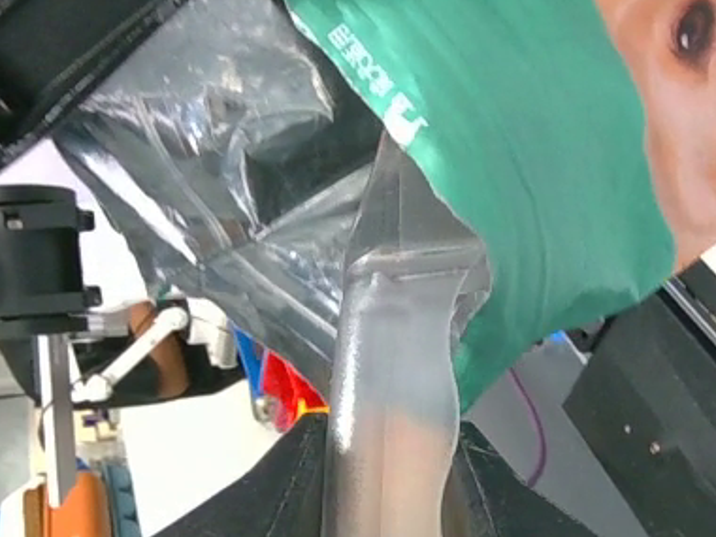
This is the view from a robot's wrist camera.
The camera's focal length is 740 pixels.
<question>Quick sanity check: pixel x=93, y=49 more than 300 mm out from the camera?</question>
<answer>no</answer>
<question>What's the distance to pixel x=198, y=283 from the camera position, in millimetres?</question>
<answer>175</answer>
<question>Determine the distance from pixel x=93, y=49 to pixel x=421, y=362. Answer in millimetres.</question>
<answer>112</answer>
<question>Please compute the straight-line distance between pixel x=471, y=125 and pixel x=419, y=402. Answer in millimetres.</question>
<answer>49</answer>
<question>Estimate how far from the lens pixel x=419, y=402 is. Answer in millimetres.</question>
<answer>127</answer>
